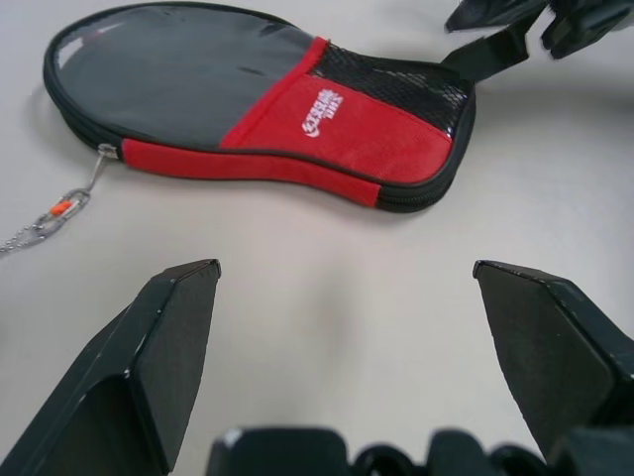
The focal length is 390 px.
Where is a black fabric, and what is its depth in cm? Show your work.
Position in the image: (426, 89)
Opposite edges: (328, 48), (464, 109)
Apparent size = √((464 − 328)² + (109 − 48)²) = 149 px
Real size ≈ 10.7 cm
Depth = focal length × real size / apparent size = 390 × 10.7 / 149 = 28.0 cm
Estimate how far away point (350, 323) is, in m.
0.184
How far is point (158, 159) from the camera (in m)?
0.223
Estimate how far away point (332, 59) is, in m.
0.276
